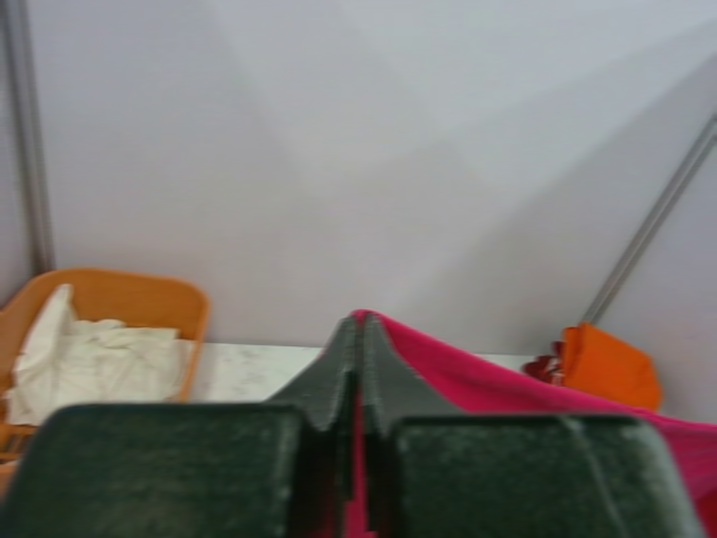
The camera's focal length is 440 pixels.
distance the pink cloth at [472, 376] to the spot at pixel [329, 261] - 72.9 cm.
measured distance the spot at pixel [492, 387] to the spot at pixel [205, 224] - 70.8 cm.
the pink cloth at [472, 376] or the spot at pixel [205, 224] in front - The pink cloth at [472, 376].
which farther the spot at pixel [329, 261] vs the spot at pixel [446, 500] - The spot at pixel [329, 261].
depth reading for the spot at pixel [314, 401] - 7.7 cm.
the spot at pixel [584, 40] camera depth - 73.4 cm.
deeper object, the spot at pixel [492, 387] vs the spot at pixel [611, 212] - The spot at pixel [611, 212].
